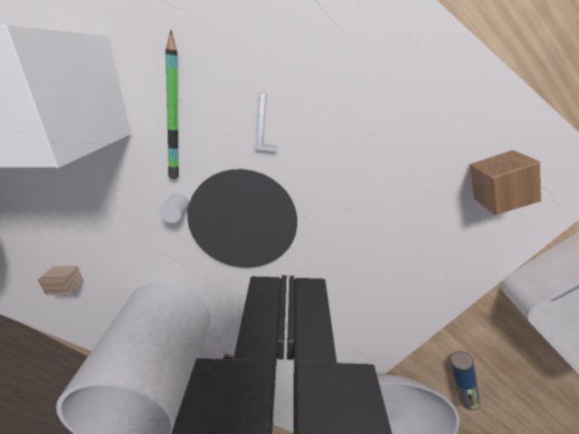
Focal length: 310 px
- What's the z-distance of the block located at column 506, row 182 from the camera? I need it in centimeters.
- 20.4 cm
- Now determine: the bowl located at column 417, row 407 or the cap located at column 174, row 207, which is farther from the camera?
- The bowl
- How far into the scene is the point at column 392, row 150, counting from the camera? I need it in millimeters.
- 226 mm
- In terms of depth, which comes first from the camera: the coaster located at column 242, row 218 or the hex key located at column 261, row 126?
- The hex key
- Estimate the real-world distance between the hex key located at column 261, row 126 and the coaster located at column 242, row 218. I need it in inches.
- 2.9 in
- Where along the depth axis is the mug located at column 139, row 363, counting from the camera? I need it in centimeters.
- 21.3 cm
